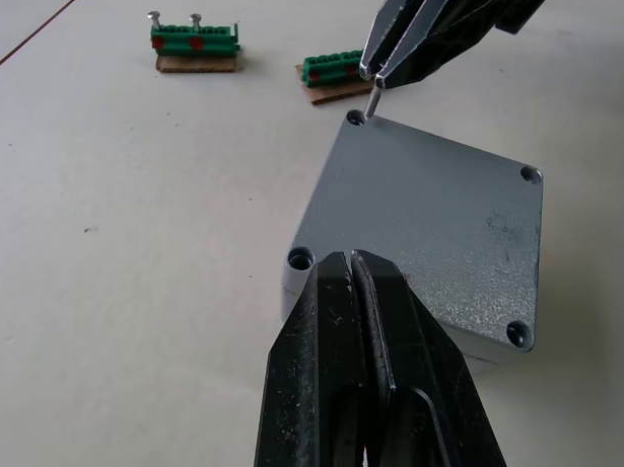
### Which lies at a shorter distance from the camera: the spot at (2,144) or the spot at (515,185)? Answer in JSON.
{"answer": "spot at (515,185)"}

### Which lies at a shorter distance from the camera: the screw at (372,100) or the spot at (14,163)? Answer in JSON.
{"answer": "screw at (372,100)"}

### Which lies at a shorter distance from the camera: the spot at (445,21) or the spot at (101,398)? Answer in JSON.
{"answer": "spot at (445,21)"}

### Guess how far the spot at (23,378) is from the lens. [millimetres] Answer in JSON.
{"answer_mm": 146}

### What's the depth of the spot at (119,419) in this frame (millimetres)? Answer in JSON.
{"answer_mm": 143}

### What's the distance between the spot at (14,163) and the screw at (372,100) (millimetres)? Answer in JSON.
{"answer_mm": 171}

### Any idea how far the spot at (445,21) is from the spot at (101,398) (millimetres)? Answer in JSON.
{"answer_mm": 174}

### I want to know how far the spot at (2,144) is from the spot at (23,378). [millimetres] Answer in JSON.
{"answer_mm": 118}

